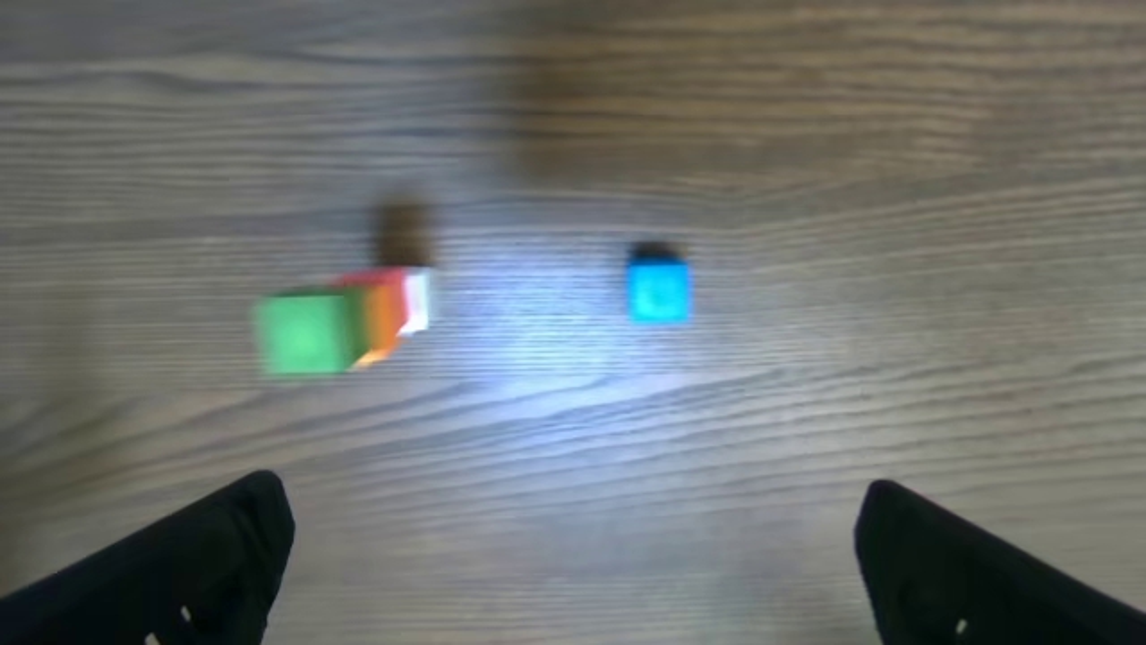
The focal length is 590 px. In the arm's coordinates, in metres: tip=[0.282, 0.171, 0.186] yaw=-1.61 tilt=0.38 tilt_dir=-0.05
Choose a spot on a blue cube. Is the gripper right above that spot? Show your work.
Blue cube: pixel (658, 289)
Going straight down, the gripper lands at: (603, 300)
Offset right in the picture ≈ 0.026 m
Offset up in the picture ≈ 0.009 m
Picture right, in the arm's axes = (cos(yaw), sin(yaw)) = (cos(-1.61), sin(-1.61)) = (-0.039, -0.999)
Picture up, in the arm's axes = (-sin(yaw), cos(yaw)) = (0.999, -0.039)
Move = offset right × picture right + offset up × picture up = 0.026 × (-0.039, -0.999) + 0.009 × (0.999, -0.039) = (0.008, -0.026) m
Goal = tip + move = (0.282, 0.171) + (0.008, -0.026) = (0.290, 0.145) m
Length of the move = √(0.008² + (-0.026)²) = 0.027 m
Lined up (within 0.02 m)? 0.027 ≥ 0.02, so no
